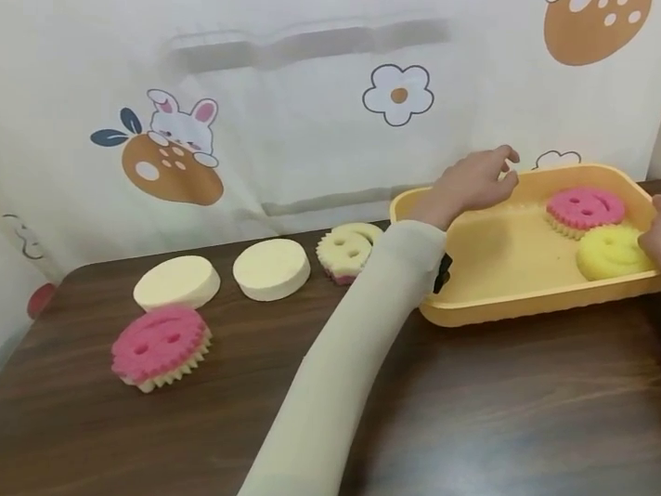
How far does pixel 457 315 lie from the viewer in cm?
48.8

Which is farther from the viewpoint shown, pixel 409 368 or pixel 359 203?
pixel 359 203

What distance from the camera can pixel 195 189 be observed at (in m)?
0.629

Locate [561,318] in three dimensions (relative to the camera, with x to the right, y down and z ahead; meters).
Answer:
(0.280, 0.098, 0.494)

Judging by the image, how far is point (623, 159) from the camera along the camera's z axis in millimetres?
591

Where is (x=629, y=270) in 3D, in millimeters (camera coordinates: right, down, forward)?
(363, 32, 475)

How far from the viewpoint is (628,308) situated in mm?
472

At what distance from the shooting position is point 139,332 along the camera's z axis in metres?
0.574

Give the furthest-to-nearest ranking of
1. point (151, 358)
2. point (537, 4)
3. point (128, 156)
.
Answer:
point (128, 156) > point (151, 358) > point (537, 4)

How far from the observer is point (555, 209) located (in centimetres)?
57.7

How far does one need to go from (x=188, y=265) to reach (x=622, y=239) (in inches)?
22.87

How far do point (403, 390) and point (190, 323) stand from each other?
273 millimetres

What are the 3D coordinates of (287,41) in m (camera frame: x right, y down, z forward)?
(-0.045, -0.246, 0.460)

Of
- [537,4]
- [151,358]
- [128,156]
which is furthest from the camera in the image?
[128,156]

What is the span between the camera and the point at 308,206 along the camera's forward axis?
66.6 centimetres

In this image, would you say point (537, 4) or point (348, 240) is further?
point (348, 240)

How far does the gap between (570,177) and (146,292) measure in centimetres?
62.4

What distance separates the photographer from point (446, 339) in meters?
0.515

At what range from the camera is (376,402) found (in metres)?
0.480

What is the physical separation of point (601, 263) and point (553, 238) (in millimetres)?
91

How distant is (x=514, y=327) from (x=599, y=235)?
177mm

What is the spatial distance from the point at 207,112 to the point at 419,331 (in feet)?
1.272

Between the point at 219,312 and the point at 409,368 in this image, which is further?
the point at 219,312
